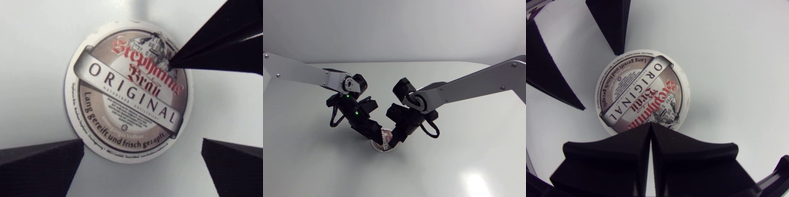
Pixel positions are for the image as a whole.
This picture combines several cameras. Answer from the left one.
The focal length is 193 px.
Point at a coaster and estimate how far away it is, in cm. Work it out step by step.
Position in the image: (126, 94)
Edge pixels: (119, 22), (133, 162)
Span in pixels = √((133 − 119)² + (162 − 22)²) = 141 px
Actual span ≈ 9.8 cm
Distance from the camera = focal length × actual span / span in pixels = 193 × 9.8 / 141 = 13.4 cm
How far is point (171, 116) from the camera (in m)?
0.14
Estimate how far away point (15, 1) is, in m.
0.09
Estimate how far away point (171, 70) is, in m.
0.14
